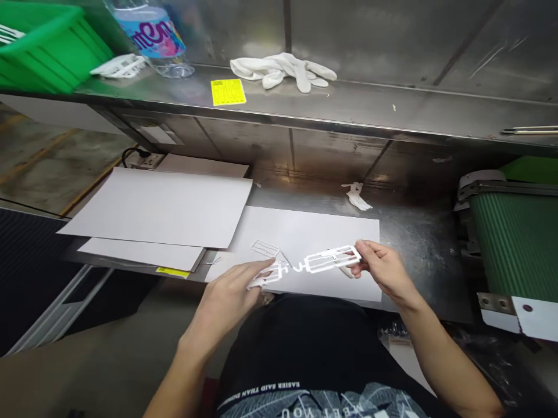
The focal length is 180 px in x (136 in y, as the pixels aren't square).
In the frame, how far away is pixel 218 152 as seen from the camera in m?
0.68

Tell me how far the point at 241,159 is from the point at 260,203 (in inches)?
8.77

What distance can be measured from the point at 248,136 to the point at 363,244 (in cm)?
49.1

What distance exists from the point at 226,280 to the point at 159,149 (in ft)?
2.38

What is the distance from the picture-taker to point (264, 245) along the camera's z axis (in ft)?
1.91

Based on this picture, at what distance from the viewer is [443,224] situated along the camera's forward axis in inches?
22.04

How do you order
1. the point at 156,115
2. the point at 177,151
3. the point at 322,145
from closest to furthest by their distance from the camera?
the point at 322,145, the point at 156,115, the point at 177,151

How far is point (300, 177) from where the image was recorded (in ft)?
2.29

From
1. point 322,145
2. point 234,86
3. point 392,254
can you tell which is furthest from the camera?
point 322,145

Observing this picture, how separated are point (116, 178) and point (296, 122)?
716mm

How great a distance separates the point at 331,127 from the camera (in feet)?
0.95

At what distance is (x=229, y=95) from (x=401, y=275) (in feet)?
1.55

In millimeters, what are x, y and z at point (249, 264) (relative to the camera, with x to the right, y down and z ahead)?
(-46, 122, 317)

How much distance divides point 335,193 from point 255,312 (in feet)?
1.75

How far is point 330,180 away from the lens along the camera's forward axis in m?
0.67

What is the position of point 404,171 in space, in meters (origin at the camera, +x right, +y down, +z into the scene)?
(0.480, -0.192, 0.639)

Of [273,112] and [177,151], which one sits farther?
[177,151]

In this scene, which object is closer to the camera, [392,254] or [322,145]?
[392,254]

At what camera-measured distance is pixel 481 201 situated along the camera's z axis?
0.39 meters

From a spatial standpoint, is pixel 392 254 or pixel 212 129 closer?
pixel 392 254

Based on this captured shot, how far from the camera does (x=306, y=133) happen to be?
0.49m

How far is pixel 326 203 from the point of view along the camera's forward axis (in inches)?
24.79

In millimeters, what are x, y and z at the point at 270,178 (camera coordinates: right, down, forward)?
(-26, -153, 711)
